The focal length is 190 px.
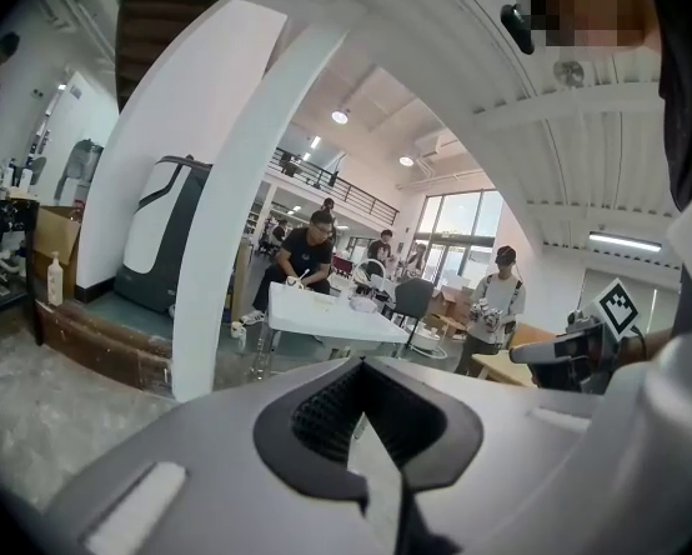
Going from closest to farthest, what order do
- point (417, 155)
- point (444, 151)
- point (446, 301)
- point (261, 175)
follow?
1. point (261, 175)
2. point (446, 301)
3. point (444, 151)
4. point (417, 155)

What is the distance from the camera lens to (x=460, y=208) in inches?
222.69

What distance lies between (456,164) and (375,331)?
714.4cm

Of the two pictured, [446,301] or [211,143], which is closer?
[211,143]

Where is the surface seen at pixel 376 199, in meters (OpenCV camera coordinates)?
(1.217, -3.196, 7.247)

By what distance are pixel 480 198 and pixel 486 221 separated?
0.94 meters

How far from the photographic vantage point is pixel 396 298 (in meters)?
1.91

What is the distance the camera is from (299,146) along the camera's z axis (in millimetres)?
6144

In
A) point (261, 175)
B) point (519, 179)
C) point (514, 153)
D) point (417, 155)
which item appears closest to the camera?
point (261, 175)

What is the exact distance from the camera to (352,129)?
5.82 meters

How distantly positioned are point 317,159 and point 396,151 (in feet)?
10.31

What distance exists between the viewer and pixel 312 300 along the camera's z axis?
1.04m

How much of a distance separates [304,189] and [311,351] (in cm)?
600.5

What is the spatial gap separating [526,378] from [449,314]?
3542 mm

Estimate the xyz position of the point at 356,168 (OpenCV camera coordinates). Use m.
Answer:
(0.361, -4.316, 6.765)

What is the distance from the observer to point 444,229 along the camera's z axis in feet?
20.05

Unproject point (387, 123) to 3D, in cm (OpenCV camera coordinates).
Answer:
(136.7, -540.9, 532.3)

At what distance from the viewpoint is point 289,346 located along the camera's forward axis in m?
1.44

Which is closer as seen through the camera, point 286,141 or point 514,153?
point 514,153

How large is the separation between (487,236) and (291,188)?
21.251ft

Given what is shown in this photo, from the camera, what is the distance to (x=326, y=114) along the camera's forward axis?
5327mm

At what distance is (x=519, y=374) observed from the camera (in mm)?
889
